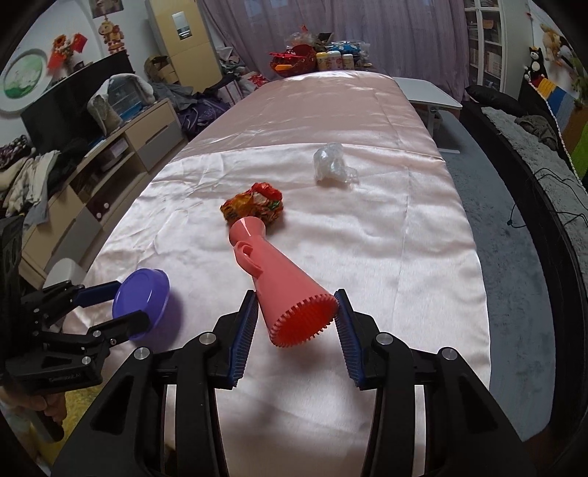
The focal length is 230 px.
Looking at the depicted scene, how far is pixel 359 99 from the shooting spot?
44.8cm

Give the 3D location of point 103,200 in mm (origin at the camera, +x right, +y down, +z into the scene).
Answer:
(-1253, -274, 1082)

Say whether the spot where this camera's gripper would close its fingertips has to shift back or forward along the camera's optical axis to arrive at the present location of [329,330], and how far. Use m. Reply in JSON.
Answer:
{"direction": "forward", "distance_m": 0.026}

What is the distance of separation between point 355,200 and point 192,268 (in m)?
0.187

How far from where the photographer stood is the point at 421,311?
0.478 feet

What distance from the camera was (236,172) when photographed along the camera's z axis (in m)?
0.321

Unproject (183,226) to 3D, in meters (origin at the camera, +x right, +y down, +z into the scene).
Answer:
(-0.143, -0.020, 0.270)

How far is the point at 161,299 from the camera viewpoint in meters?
0.158

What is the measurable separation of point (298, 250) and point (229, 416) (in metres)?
0.155

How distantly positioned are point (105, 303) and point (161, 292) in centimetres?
15.4

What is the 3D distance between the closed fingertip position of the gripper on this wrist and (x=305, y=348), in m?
0.046

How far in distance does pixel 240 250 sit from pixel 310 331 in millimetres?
64

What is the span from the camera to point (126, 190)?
3.968ft

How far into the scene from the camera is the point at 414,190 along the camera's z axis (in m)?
0.223

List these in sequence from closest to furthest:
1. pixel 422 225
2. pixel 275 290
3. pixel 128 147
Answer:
pixel 275 290 < pixel 422 225 < pixel 128 147

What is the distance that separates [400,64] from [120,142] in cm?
233.9

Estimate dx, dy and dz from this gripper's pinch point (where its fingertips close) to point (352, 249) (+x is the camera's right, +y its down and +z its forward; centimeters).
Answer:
(5.2, -2.9, 6.6)

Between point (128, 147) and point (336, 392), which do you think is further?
point (128, 147)

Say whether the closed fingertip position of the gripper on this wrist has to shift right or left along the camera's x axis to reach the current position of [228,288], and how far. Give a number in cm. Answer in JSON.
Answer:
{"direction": "left", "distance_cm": 6.0}

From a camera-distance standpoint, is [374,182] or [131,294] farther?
[374,182]

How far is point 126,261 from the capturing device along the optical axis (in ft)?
0.839

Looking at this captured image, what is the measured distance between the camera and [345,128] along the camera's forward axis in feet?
1.133

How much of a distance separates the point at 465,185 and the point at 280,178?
0.877 meters

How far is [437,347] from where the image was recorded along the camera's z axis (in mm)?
125

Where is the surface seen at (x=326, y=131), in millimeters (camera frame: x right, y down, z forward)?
(56, -186, 348)

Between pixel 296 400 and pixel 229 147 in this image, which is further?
pixel 229 147

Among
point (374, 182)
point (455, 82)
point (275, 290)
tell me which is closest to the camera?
point (275, 290)
